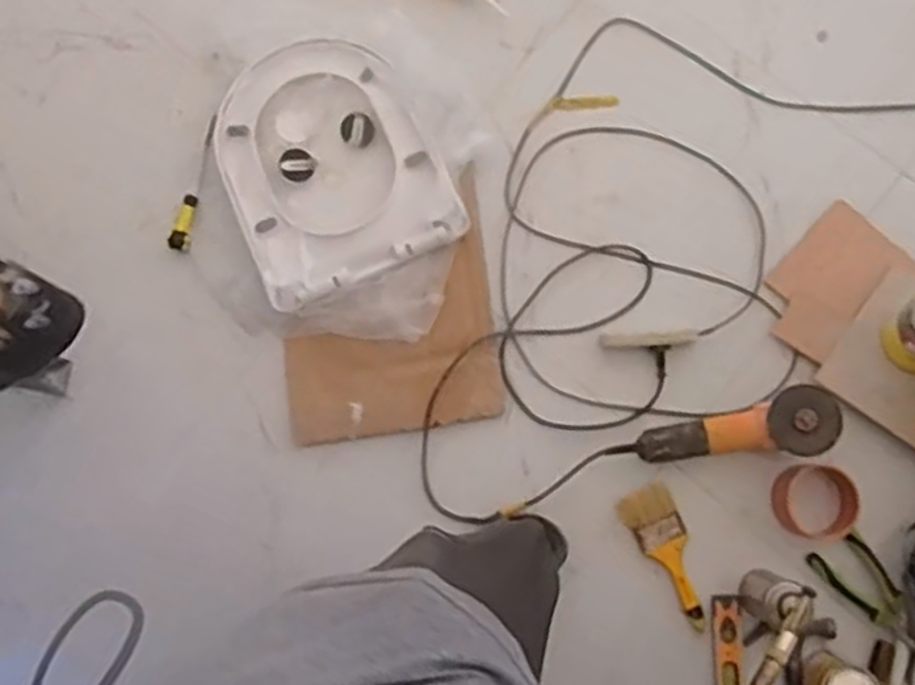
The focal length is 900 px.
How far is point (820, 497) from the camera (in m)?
1.27
